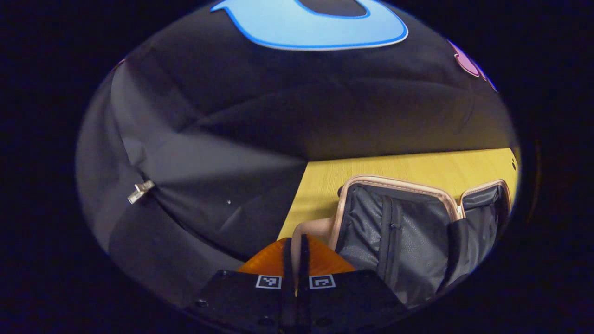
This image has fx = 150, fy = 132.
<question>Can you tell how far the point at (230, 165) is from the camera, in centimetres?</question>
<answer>Roughly 37.7 centimetres.</answer>
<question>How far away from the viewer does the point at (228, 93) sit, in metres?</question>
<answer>Looks like 0.243 metres.</answer>
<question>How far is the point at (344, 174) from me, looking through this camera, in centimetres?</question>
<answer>Estimated at 34.9 centimetres.</answer>
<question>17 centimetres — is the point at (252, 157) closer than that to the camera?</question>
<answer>No</answer>
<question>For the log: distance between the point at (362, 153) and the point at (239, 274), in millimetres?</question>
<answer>Somewhere around 356 millimetres.</answer>
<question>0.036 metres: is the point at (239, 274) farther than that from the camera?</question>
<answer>Yes</answer>
